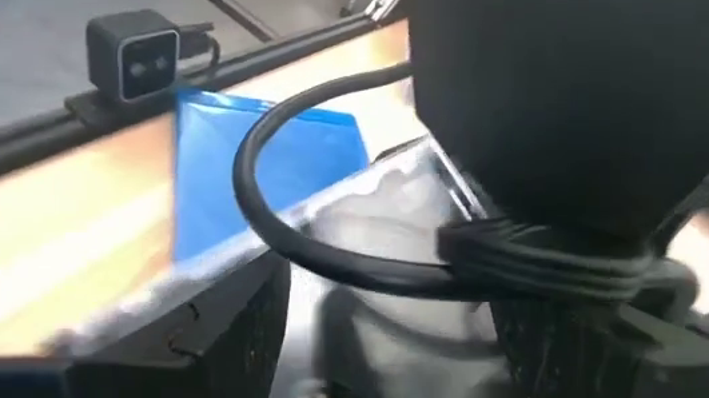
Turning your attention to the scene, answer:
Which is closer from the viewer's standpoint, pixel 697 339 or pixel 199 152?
pixel 697 339

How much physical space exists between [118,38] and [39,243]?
10.8 cm

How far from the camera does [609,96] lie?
0.068 m

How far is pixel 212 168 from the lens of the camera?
26.0 centimetres

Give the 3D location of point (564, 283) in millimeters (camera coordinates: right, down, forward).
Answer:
(37, 15, 76)

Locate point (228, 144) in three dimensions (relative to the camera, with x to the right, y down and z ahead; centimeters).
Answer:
(-8.1, -3.5, 27.8)

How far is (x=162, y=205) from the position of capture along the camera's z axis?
241mm

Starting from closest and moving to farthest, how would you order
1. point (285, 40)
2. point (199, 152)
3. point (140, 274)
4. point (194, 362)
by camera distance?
point (194, 362) < point (140, 274) < point (199, 152) < point (285, 40)

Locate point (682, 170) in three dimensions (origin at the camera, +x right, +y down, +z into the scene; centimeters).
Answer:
(5.3, -0.5, 6.9)

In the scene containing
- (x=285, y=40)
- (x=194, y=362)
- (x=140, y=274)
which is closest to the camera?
(x=194, y=362)

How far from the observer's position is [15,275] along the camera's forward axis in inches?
7.47

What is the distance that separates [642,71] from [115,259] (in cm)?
22.3

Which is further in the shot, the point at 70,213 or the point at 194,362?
the point at 70,213

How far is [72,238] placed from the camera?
0.210m

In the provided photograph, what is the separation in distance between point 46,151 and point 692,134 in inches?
10.59

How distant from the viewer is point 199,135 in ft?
0.894

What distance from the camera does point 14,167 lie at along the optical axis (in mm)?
216

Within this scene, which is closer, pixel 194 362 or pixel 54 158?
pixel 194 362

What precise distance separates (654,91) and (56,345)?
218mm

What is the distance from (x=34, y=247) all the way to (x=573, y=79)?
23.1 centimetres

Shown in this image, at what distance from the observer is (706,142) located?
6.7cm

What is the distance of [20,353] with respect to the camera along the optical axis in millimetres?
172

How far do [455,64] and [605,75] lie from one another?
26 millimetres
